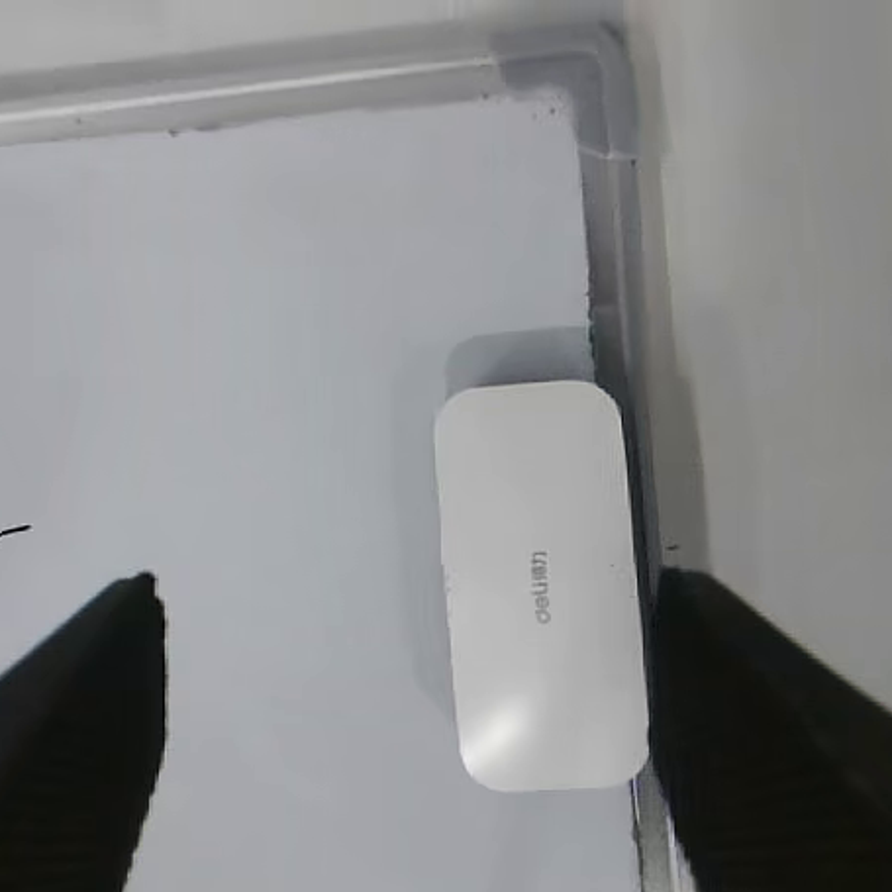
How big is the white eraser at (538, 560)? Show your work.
Actual size ≈ 13.2 cm
Endpoints: (523, 384), (559, 788)
Apparent size = √((559 - 523)² + (788 - 384)²) = 406 px
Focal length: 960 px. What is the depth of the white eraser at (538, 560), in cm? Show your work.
Depth = focal length · actual size / apparent size = 960 · 13.2 / 406 = 31.2 cm
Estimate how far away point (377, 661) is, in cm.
34.6
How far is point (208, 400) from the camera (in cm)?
35.2
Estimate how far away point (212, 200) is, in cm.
35.2
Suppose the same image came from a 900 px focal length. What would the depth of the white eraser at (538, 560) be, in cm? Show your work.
Depth = focal length · actual size / apparent size = 900 · 13.2 / 406 = 29.3 cm
